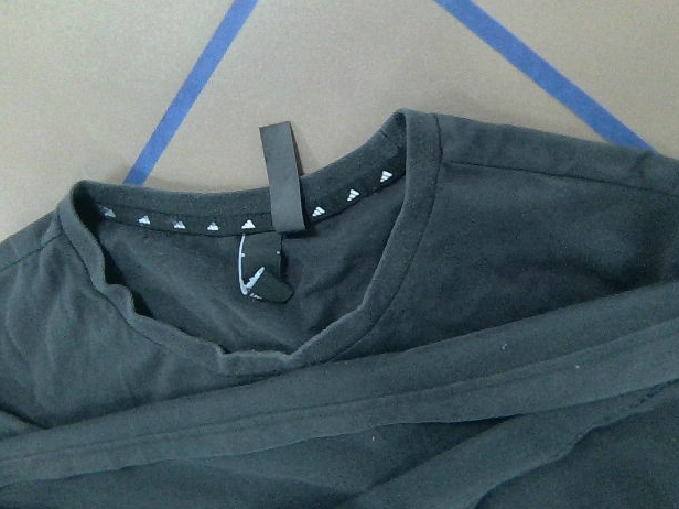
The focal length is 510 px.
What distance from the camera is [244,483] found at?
284mm

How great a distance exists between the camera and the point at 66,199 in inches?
10.44

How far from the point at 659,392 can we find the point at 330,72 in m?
0.21

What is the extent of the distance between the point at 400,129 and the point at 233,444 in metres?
0.19

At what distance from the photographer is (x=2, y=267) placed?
29.6 cm

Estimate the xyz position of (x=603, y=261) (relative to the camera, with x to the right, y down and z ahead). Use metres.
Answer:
(0.123, 0.003, 0.237)

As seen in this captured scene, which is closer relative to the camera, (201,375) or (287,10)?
(287,10)

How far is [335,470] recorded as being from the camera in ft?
0.91

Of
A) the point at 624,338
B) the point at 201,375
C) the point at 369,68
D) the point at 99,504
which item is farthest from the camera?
the point at 99,504

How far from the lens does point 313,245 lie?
0.26 metres

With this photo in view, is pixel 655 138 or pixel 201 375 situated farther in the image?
pixel 201 375

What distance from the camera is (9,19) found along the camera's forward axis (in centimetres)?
27.1

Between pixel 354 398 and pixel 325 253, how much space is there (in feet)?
0.25

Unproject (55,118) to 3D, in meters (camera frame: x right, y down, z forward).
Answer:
(-0.154, -0.074, 0.276)

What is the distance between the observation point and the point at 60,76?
0.27 m

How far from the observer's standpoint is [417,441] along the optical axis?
266mm

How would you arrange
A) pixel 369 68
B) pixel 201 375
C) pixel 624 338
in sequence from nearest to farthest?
pixel 624 338, pixel 369 68, pixel 201 375

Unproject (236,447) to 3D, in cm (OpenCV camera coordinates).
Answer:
(-5.7, 10.7, 28.1)

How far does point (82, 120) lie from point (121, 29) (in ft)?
0.17

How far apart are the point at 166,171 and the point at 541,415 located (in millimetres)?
227

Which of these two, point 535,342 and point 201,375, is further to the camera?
point 201,375

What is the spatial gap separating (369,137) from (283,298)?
94mm

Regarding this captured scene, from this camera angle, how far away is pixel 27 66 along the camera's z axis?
0.900 ft
